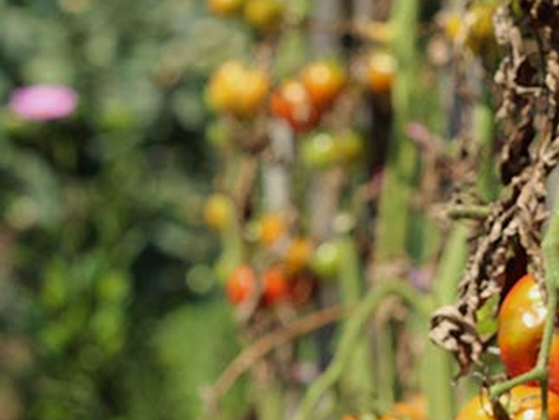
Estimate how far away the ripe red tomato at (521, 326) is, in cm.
104.3
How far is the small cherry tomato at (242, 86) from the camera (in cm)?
253.1
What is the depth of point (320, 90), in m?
2.328
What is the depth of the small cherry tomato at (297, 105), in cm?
238.7
